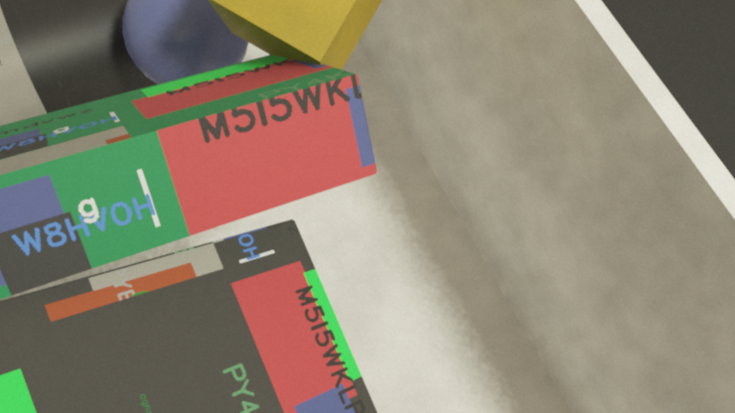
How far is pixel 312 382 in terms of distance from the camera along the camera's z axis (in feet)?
1.002

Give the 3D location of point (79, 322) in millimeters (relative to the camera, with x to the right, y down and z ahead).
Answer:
(-101, 41, 268)

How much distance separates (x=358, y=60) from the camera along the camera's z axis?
0.538 meters

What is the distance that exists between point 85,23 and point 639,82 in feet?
1.010

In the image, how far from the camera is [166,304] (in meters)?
0.287

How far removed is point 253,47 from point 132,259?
174 millimetres

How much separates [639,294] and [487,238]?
0.471 feet

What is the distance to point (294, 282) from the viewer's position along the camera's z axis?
0.319 meters

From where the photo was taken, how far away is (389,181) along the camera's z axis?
496 millimetres

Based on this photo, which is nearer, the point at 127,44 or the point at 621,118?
the point at 621,118

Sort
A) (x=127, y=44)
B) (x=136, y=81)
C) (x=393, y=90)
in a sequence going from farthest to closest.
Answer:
(x=393, y=90), (x=136, y=81), (x=127, y=44)

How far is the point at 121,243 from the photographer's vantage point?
262 mm

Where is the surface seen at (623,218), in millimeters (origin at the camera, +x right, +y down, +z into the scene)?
(106, 5, 312)

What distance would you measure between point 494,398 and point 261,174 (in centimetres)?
23.1

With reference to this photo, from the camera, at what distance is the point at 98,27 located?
435 mm

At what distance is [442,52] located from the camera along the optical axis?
41.9 centimetres

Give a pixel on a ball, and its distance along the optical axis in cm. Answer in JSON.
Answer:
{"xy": [178, 28], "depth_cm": 38.8}

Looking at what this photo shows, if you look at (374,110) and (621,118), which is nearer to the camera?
(621,118)
